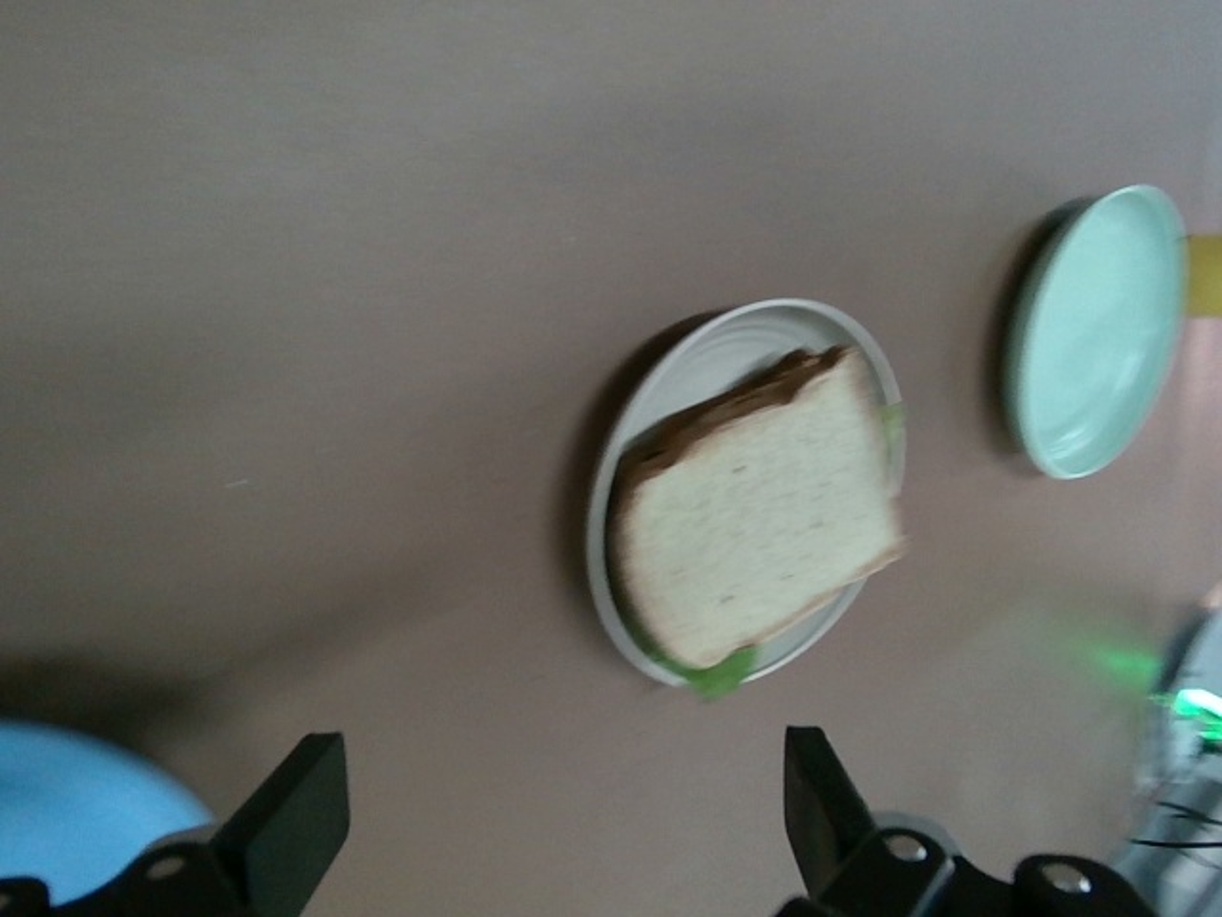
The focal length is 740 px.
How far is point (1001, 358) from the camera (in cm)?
49.0
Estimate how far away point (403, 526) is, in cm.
29.8
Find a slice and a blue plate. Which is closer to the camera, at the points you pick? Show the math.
Slice: pixel (753, 505), depth ≈ 36.2 cm
Blue plate: pixel (1100, 300), depth ≈ 52.5 cm
Comparison: 36.2 < 52.5
Answer: slice
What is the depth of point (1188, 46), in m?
0.517
